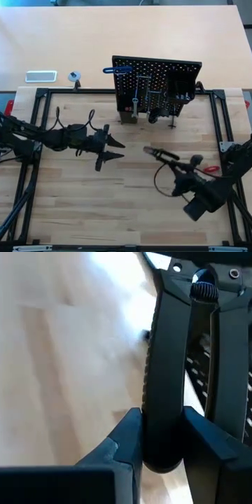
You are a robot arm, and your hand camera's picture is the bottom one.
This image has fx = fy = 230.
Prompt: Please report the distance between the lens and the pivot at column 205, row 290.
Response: Depth: 0.111 m.

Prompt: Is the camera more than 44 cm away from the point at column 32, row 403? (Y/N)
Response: N

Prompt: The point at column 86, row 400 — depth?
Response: Approximately 0.282 m.

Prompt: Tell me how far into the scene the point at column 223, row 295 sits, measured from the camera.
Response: It's about 0.110 m away.

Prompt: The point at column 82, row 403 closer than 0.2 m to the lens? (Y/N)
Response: N

